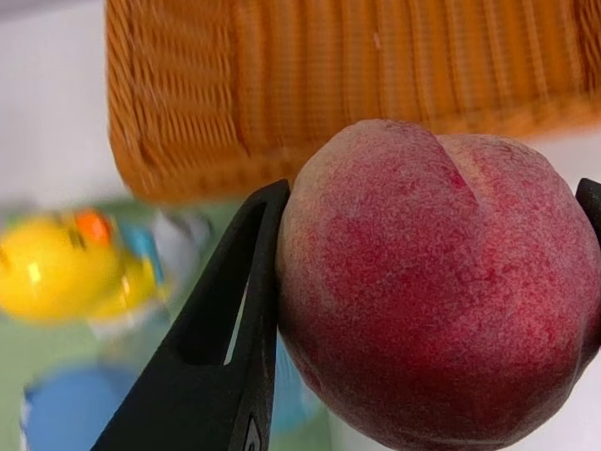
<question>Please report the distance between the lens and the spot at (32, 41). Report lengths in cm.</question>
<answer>45 cm.</answer>
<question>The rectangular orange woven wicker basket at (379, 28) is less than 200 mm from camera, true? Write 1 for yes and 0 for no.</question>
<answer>0</answer>
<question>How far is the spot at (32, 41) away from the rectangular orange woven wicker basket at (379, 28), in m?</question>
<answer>0.28 m.</answer>
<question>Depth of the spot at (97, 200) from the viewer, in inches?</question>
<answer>16 in.</answer>
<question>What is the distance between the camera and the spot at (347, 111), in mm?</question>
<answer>338 mm.</answer>
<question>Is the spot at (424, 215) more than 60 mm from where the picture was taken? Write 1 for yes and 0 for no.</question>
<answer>1</answer>
